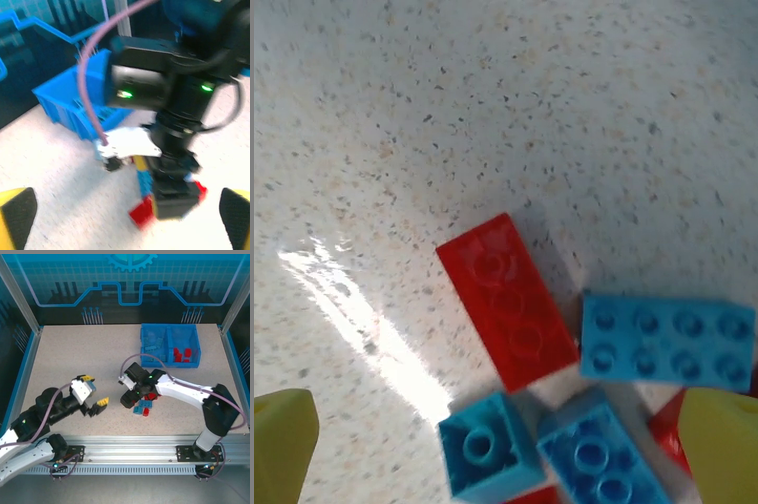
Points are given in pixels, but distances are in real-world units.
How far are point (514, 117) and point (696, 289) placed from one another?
10.7 cm

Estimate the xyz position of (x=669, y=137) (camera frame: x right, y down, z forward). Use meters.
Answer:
(0.068, -0.048, 0.175)

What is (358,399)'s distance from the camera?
188mm

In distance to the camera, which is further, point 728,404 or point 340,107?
point 340,107

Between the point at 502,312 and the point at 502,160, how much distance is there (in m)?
0.067

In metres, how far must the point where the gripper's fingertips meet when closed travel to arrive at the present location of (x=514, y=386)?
0.068

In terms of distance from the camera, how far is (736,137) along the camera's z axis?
173 mm

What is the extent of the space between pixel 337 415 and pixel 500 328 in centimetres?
9.5

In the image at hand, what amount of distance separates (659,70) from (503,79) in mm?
66

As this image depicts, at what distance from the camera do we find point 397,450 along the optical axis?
18.7 cm

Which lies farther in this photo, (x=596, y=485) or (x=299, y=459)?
(x=596, y=485)

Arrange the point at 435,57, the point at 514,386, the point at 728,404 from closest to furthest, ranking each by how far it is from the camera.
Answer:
the point at 728,404, the point at 514,386, the point at 435,57

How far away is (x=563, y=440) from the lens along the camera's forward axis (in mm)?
161

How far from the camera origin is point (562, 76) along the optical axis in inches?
6.99

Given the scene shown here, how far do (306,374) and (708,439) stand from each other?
0.173m

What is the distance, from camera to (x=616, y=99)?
0.176m

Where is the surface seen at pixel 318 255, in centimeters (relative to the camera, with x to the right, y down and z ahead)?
(-8.7, 0.2, 18.8)

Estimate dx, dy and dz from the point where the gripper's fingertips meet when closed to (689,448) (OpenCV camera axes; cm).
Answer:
(4.3, 0.8, -0.2)

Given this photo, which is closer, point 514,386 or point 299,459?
point 299,459

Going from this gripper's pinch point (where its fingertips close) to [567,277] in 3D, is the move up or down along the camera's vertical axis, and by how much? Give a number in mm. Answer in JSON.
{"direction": "up", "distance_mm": 24}

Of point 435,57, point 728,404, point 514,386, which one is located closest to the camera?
point 728,404

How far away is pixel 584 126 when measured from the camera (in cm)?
17.7

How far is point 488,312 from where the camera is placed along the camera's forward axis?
0.523 ft

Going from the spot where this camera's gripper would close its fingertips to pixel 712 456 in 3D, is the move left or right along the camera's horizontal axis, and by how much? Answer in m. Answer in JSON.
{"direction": "right", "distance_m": 0.043}

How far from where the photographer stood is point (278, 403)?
79 mm

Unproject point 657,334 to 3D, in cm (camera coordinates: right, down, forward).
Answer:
(5.7, 3.1, 15.6)

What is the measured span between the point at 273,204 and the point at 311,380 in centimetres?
8.5
